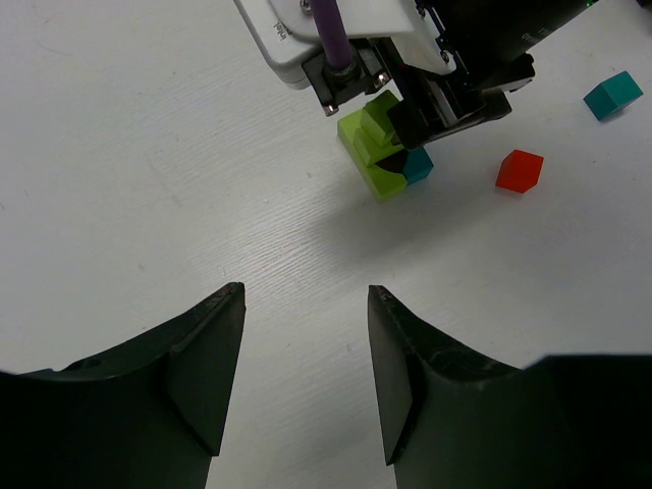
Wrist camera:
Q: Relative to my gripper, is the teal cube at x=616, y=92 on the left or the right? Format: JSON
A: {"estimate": "right"}
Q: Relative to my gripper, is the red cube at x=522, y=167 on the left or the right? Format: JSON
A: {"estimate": "right"}
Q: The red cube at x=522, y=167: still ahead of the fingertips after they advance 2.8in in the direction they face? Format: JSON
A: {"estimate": true}
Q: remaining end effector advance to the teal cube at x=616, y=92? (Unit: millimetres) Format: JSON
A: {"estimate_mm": 228}
